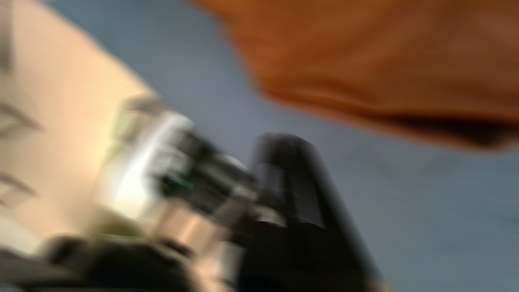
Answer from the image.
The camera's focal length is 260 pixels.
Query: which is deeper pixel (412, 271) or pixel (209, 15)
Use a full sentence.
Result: Of pixel (412, 271) and pixel (209, 15), the more distant from the viewpoint is pixel (412, 271).
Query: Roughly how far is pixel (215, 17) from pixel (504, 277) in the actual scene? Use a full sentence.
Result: Measured point to point, pixel (215, 17) and pixel (504, 277) are 10.4 inches apart.
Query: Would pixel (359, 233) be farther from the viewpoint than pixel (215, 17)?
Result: Yep.
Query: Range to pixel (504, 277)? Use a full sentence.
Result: Measured from the camera, pixel (504, 277) is 7.1 inches away.
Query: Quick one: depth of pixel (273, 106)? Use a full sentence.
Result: Along the camera's viewing axis, pixel (273, 106) is 7.2 inches out.
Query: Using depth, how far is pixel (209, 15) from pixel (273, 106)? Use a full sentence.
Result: Going straight from pixel (209, 15) to pixel (273, 106) covers 2.8 inches.
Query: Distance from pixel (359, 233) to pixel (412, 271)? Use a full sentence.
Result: In the real scene, pixel (412, 271) and pixel (359, 233) are separated by 2.2 inches, point to point.
